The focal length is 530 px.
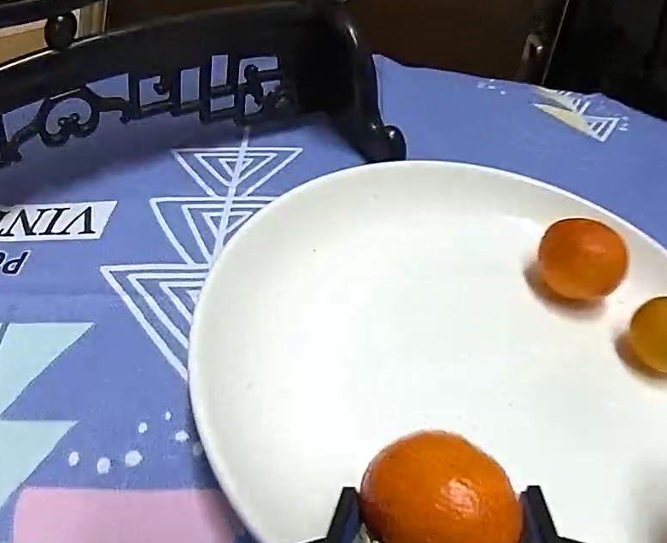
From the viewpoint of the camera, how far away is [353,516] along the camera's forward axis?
0.333 ft

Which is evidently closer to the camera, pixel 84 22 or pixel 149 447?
pixel 149 447

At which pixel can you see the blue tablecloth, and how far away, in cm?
[51, 410], 18.8 cm

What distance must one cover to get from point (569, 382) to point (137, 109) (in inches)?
11.15

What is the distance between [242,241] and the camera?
0.709ft

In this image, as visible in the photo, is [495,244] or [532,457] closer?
[532,457]

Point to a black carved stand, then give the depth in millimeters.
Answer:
[51, 120], 270 millimeters

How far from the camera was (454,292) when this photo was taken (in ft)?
0.814

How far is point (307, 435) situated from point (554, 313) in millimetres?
140

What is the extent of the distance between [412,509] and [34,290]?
0.737 feet

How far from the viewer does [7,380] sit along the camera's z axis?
7.71 inches

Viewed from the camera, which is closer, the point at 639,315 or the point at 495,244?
the point at 639,315

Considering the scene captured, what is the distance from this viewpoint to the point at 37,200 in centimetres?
29.2

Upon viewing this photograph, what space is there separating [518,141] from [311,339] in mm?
274

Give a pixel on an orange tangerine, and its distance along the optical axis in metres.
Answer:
(582, 258), 0.229 metres

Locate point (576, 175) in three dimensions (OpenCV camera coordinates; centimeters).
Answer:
(18.1, -7.9, 36.9)

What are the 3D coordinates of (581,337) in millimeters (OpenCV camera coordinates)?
(119, 30, 232)

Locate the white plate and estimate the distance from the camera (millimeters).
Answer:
(351, 325), 225 millimeters

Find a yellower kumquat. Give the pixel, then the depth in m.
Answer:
[663, 333], 0.203 m

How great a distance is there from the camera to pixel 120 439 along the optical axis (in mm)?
182

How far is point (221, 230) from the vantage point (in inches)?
10.95

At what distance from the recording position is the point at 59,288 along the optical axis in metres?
0.239

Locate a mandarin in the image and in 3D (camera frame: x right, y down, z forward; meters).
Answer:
[442, 513], at (0.020, 0.046, 0.091)
